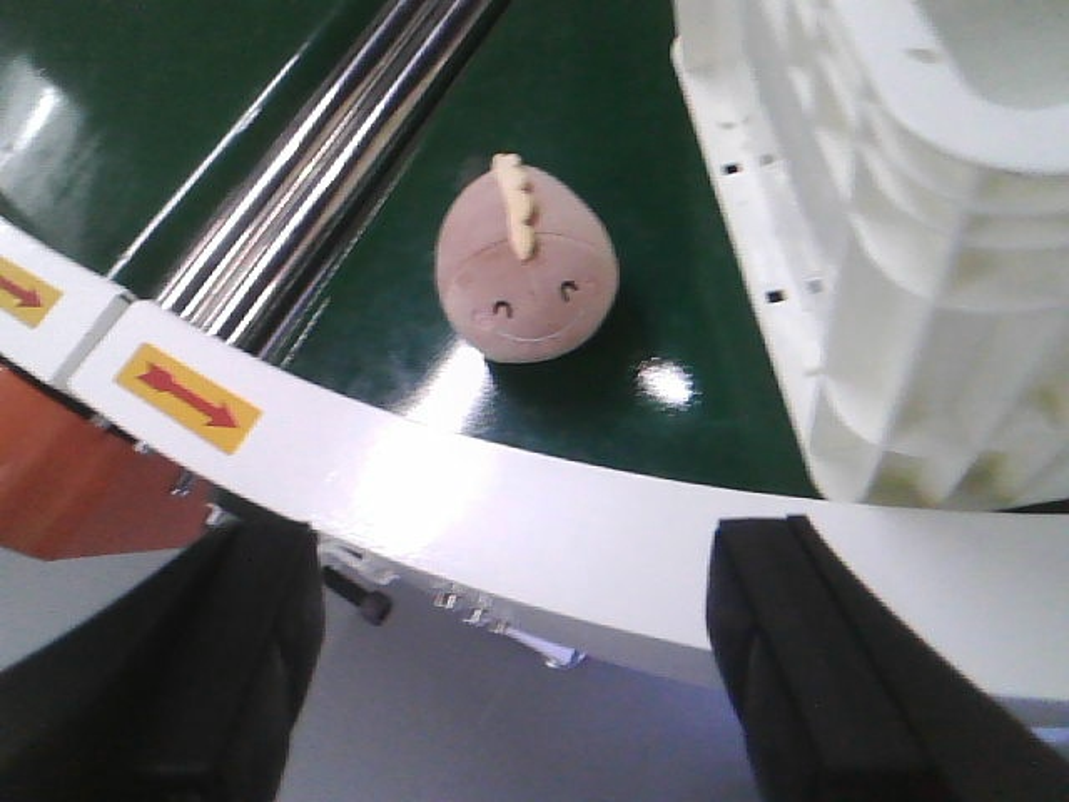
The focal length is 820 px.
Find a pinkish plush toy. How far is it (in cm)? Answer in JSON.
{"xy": [525, 266], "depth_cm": 34.4}
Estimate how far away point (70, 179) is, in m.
0.541
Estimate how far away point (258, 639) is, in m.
0.085
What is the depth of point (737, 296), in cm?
39.1
